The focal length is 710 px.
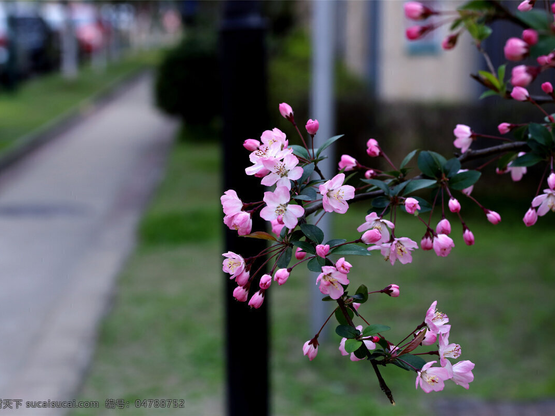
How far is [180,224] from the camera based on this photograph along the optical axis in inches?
299

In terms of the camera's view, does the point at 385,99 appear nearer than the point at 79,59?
Yes

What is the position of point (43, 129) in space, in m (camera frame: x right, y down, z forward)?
(-4.21, -1.42, 12.81)

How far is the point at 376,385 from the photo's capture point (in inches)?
169

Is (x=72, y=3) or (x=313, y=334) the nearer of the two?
(x=313, y=334)

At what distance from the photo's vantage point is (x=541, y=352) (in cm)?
458

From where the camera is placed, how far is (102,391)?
13.9 ft

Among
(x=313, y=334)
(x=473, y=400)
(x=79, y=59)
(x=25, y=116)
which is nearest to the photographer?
(x=473, y=400)

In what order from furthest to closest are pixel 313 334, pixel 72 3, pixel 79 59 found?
pixel 79 59 > pixel 72 3 > pixel 313 334

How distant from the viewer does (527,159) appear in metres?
1.11

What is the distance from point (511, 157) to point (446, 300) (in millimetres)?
4319

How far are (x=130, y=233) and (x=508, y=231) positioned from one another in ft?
13.0

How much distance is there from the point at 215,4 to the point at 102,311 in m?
16.5

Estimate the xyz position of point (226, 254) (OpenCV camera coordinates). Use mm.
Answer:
(-68, 61, 940)

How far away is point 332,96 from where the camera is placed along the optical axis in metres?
5.10

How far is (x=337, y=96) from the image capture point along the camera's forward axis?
822cm

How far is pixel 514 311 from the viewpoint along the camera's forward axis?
5250mm

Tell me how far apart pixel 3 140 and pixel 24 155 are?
896 mm

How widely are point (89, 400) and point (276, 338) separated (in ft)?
4.61

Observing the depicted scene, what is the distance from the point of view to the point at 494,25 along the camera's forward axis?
7.43m

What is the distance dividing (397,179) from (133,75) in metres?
24.3

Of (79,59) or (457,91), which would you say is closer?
(457,91)

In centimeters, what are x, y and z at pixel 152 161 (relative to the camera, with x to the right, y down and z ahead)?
(-204, -75, 1161)
